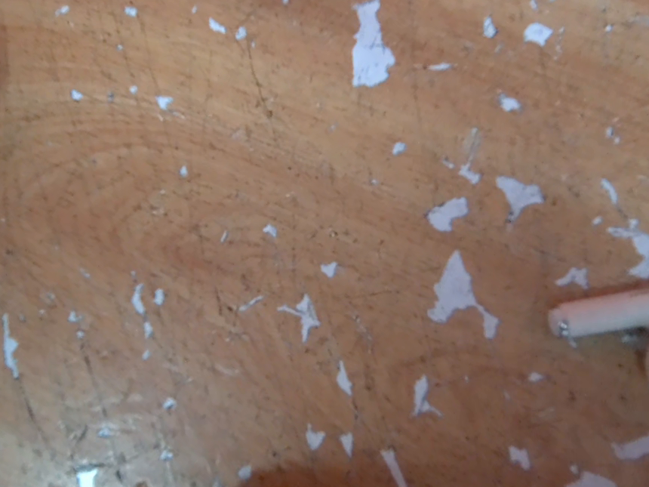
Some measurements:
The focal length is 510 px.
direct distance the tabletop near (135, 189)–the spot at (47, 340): 3.5 cm.
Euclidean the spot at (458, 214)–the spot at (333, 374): 4.1 cm.
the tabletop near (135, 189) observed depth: 11.0 cm.
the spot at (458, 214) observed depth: 11.0 cm.
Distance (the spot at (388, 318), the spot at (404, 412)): 1.8 cm.
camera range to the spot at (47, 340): 10.5 cm.
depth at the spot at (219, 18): 11.7 cm.
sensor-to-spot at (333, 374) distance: 10.4 cm.
